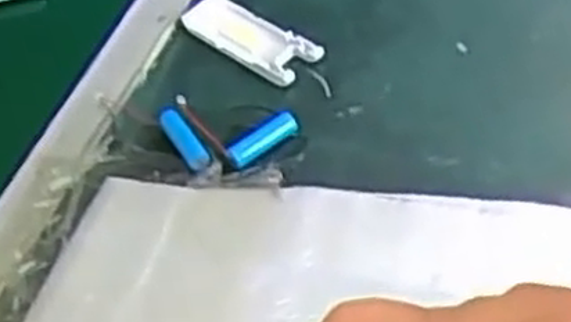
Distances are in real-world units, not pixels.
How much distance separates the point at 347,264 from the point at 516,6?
0.264 meters

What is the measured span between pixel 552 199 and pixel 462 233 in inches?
2.30

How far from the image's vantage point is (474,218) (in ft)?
1.924

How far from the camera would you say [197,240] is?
1.995 feet

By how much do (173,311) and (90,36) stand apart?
0.334 m

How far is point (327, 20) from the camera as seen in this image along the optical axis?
2.416 feet

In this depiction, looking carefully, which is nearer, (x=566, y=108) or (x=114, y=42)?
(x=566, y=108)

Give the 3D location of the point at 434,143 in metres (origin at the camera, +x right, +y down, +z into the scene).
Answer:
(0.095, -0.011, 0.657)

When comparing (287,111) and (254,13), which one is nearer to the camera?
(287,111)

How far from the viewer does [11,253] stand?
62.9 cm

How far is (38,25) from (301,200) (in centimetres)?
32.7

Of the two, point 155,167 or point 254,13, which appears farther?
point 254,13

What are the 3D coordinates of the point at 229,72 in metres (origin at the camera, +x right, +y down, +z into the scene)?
(-0.039, -0.061, 0.717)

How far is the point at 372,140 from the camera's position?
66.7 cm

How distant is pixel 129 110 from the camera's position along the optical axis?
2.274 ft

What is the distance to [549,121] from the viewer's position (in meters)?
0.653

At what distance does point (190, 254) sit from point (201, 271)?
0.016 m

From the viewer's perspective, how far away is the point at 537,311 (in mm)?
241

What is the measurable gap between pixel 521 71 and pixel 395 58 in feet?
0.283

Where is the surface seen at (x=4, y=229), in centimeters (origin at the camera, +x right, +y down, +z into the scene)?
(-17.1, 4.2, 64.1)

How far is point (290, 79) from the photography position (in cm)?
70.0
